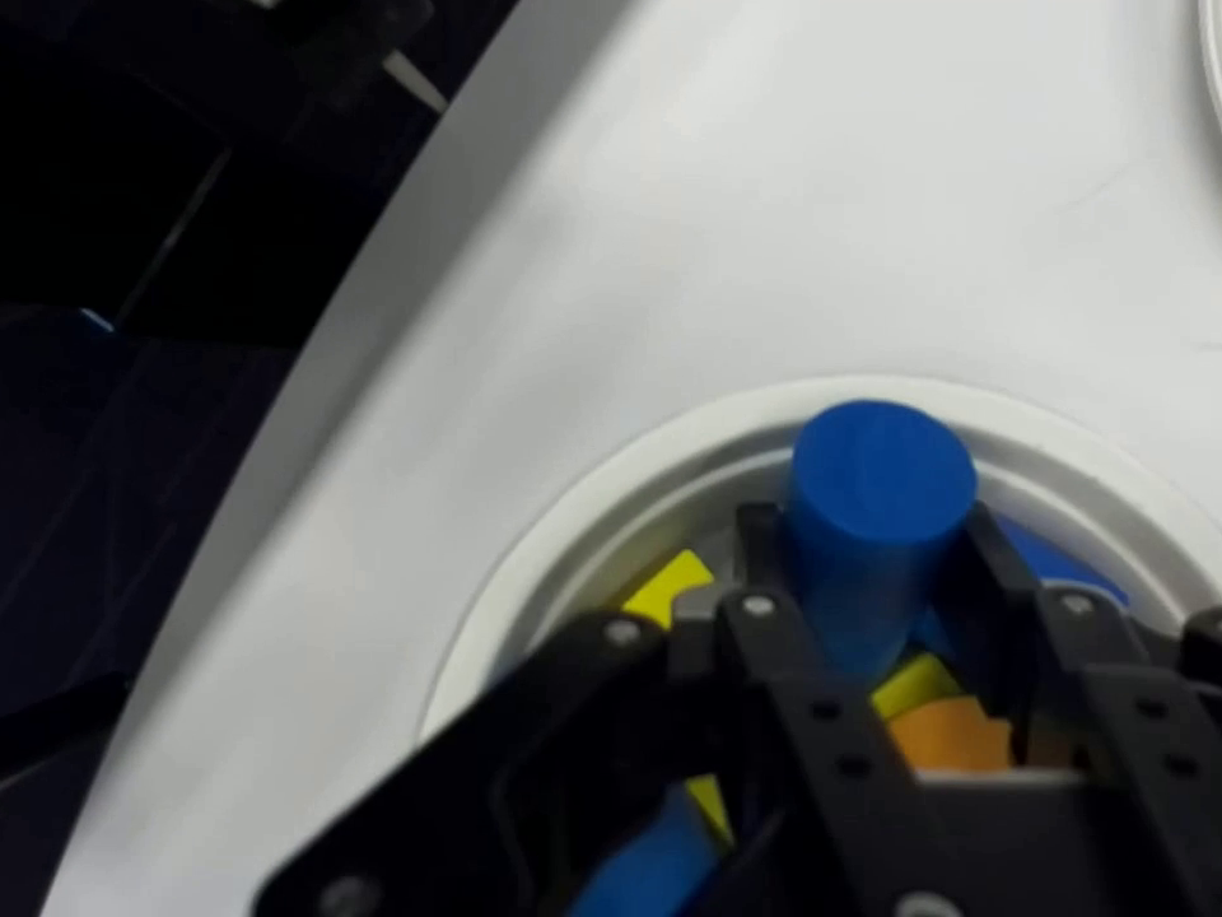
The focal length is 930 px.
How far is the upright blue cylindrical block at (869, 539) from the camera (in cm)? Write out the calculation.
Actual size: about 2.6 cm
Edge pixels: (786, 507), (936, 566)
Size in pixels = sqrt((936 - 786)^2 + (566 - 507)^2) = 161 px
Depth = focal length * actual size / size in pixels = 930 * 2.6 / 161 = 15.0 cm
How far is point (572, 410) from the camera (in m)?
0.214
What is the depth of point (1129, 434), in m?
0.210
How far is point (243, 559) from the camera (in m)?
0.218
